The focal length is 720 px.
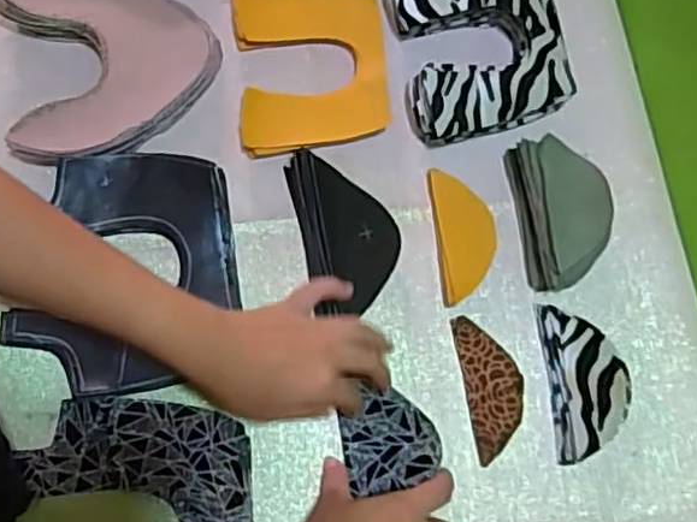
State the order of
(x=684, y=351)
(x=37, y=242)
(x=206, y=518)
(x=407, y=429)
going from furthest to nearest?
1. (x=684, y=351)
2. (x=407, y=429)
3. (x=206, y=518)
4. (x=37, y=242)

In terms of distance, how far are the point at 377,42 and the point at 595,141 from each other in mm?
209

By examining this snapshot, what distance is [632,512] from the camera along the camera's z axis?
0.608m

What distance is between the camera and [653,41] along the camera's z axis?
2.308ft

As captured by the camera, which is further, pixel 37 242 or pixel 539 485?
pixel 539 485

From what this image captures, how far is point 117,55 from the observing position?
55.8cm

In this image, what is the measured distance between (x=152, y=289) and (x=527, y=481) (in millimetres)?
333

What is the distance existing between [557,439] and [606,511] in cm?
5.8

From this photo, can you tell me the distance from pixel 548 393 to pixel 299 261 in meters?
0.214

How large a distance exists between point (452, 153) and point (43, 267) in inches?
14.92

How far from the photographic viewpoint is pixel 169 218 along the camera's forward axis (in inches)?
21.64

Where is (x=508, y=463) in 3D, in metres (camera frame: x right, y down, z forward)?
(0.112, 0.151, 0.598)

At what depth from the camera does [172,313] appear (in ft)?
1.410

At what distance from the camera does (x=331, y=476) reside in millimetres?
544

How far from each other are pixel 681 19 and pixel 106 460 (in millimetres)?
582

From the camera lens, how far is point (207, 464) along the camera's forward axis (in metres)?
0.522

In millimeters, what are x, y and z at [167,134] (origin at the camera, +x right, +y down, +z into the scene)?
(-158, -110, 603)

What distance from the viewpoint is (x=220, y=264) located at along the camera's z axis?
54.8 cm

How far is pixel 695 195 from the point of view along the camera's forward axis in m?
0.665

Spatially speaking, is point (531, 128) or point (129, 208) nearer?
point (129, 208)

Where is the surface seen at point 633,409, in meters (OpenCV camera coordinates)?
(0.208, 0.111, 0.627)

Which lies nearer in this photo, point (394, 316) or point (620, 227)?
point (394, 316)

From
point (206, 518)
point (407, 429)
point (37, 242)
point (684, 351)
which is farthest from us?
point (684, 351)
